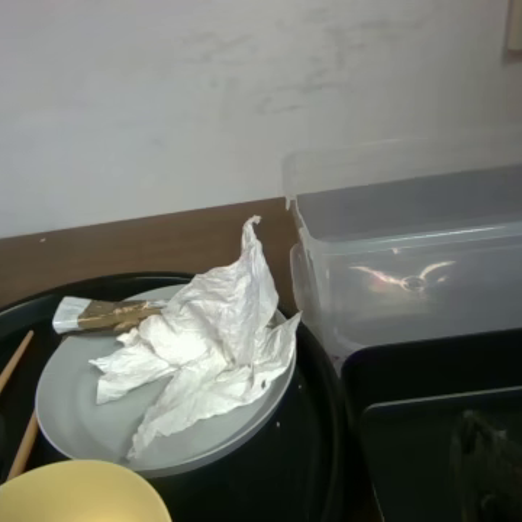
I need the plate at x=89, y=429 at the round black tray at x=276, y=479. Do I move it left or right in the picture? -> right
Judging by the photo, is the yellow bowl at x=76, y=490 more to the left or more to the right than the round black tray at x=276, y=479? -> left
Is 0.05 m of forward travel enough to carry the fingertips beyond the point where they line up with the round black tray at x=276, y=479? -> no
